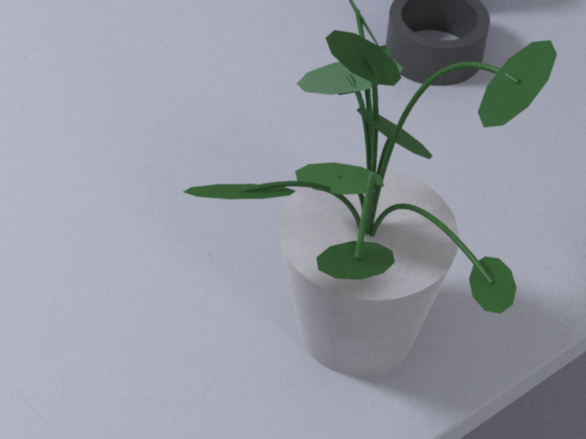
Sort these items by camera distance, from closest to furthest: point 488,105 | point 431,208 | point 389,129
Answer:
point 488,105
point 389,129
point 431,208

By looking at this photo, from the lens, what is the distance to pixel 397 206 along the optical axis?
0.83 metres

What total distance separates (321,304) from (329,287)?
0.084 feet

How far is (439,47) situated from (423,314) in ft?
1.14

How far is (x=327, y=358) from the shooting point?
946 millimetres

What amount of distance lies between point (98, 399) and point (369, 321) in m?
0.22

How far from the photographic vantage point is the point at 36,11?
49.34 inches

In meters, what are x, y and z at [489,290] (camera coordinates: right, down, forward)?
(0.119, 0.043, 0.729)

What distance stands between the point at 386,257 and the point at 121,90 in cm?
53.8

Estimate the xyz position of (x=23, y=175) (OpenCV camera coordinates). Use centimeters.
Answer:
(-24.5, -4.0, 109.3)

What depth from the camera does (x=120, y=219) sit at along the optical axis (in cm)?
106.1

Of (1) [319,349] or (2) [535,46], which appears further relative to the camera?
(1) [319,349]

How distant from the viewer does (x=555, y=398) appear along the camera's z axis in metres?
1.67

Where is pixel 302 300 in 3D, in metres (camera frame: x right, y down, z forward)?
(0.007, 0.061, 0.902)

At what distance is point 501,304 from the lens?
0.71 m

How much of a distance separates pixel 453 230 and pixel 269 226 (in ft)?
0.70

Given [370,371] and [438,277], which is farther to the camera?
[370,371]

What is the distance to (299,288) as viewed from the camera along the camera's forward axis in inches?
35.02

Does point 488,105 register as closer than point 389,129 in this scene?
Yes

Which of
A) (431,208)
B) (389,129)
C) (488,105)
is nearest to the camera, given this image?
(488,105)

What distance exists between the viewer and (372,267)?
68.8cm

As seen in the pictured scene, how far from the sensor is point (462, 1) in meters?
1.21

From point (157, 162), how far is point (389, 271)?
32.1 cm
